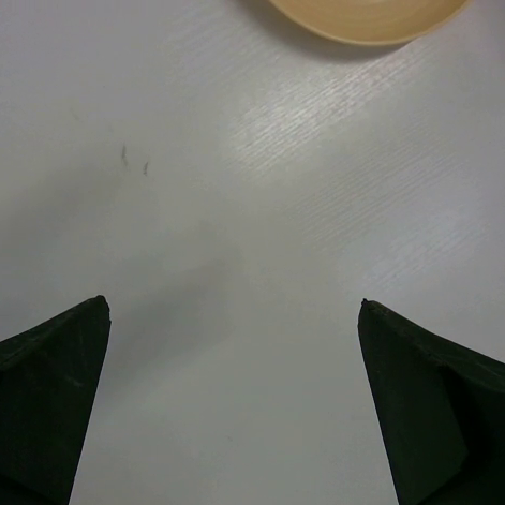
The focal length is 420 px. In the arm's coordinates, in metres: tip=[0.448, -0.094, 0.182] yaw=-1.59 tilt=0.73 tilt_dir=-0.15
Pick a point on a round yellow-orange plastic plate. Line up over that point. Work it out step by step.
Round yellow-orange plastic plate: at (356, 21)
Spot straight below the gripper: (219, 252)
Gap right in the image ~ 0.093 m
Gap up in the image ~ 0.156 m
Image right, in the arm's axes = (cos(yaw), sin(yaw)) = (cos(-1.59), sin(-1.59)) = (-0.019, -1.000)
Image up, in the arm's axes = (-sin(yaw), cos(yaw)) = (1.000, -0.019)
Move = gap right * image right + gap up * image up = 0.093 * (-0.019, -1.000) + 0.156 * (1.000, -0.019) = (0.154, -0.096) m
Goal = tip + move = (0.448, -0.094) + (0.154, -0.096) = (0.602, -0.190) m
Distance to move = sqrt(0.154**2 + (-0.096)**2) = 0.181 m
Already lined up (within 0.02 m)? 0.181 >= 0.02, so no
